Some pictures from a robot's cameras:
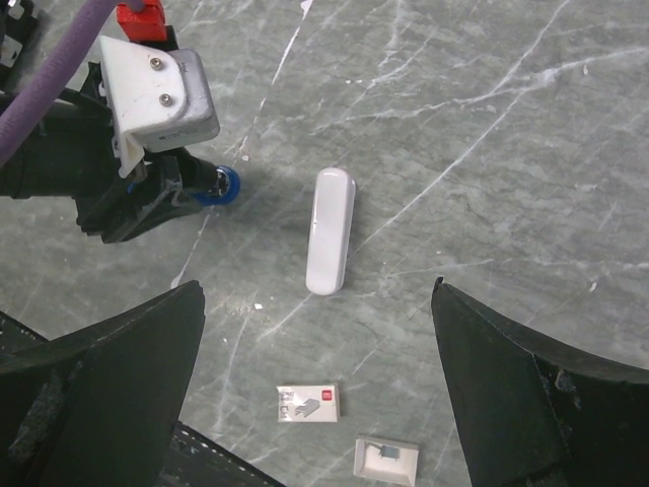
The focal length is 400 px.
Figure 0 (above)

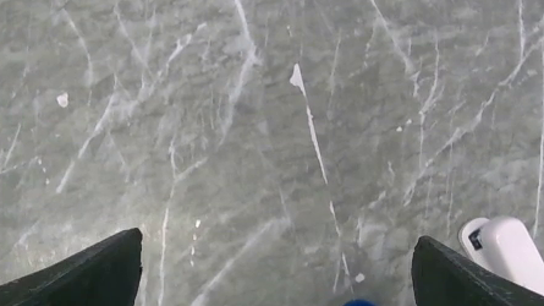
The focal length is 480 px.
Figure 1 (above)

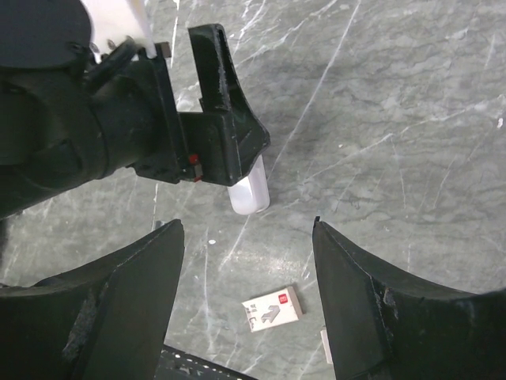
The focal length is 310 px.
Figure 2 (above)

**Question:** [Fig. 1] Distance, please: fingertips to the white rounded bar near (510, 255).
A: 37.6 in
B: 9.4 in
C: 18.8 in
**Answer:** B

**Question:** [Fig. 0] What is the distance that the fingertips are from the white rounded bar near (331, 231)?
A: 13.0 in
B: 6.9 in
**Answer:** B

